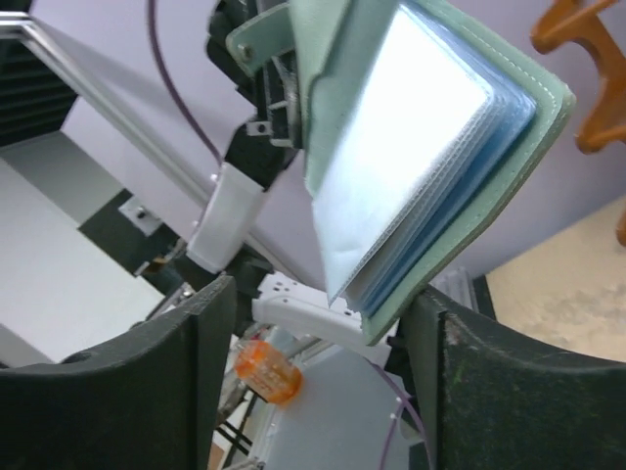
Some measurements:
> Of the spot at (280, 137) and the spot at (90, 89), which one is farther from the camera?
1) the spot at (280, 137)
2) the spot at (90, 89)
2)
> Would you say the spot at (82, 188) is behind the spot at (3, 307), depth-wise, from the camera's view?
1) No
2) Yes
2)
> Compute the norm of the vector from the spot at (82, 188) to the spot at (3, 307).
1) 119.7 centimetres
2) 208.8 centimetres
1)
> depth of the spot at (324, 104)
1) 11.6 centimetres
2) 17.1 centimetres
2)
